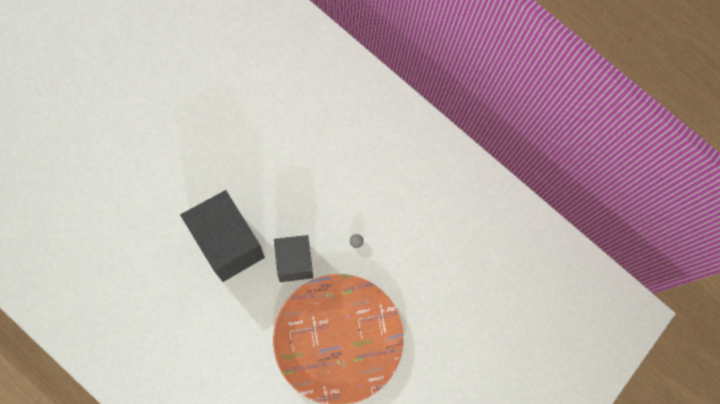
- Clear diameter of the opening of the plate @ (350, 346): 0.211 m
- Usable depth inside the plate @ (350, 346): 0.020 m
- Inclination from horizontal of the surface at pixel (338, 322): 0 deg
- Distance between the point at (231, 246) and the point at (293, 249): 0.099 m
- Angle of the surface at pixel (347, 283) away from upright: 55 deg
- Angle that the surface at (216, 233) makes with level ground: 0 deg
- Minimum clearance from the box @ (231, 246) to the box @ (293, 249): 0.020 m
